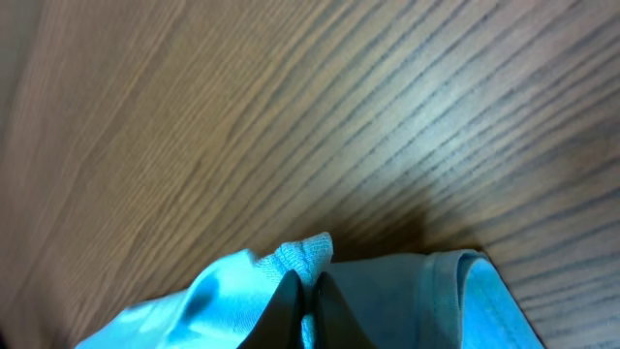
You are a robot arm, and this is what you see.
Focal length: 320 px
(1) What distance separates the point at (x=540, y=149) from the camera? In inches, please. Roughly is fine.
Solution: 5
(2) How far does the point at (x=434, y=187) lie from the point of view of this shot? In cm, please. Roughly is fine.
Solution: 15
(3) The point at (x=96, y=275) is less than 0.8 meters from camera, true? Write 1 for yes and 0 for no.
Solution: 1
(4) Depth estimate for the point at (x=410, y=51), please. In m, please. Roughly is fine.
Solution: 0.14
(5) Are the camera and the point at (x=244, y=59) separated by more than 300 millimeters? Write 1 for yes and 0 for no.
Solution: 0
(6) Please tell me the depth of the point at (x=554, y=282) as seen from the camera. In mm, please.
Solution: 127
